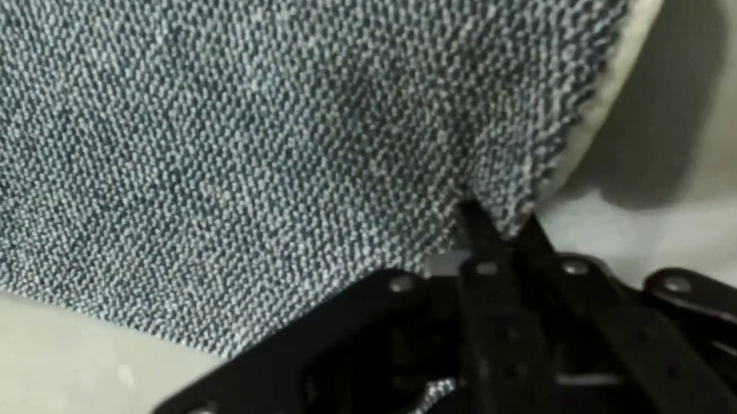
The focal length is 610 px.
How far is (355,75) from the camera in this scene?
0.515 ft

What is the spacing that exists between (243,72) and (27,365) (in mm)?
188

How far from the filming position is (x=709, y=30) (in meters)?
0.16

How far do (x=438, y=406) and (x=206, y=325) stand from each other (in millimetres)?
129

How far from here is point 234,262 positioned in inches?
7.55

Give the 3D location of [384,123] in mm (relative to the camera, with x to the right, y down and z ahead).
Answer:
(4, -22, 161)

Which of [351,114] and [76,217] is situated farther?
[76,217]

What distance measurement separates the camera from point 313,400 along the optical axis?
0.10 metres

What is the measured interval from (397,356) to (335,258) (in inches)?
2.47

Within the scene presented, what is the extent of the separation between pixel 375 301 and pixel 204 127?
0.09 meters

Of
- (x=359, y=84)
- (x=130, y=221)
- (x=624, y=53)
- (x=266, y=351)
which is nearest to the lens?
(x=266, y=351)

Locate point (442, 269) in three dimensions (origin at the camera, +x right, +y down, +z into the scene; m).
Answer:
(0.020, 0.017, 0.170)

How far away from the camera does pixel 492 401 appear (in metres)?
0.08

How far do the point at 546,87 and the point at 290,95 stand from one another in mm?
67

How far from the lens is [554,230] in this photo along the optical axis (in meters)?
0.19

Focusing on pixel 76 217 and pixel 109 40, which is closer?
pixel 109 40

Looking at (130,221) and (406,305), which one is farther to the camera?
(130,221)

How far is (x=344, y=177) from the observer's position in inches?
6.74

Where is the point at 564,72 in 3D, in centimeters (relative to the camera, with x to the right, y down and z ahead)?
(4.5, -3.1, 13.9)

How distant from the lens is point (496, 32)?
0.465ft

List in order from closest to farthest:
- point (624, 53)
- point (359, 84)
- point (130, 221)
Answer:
point (624, 53), point (359, 84), point (130, 221)

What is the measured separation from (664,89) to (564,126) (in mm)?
43

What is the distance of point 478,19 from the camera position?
0.14 meters
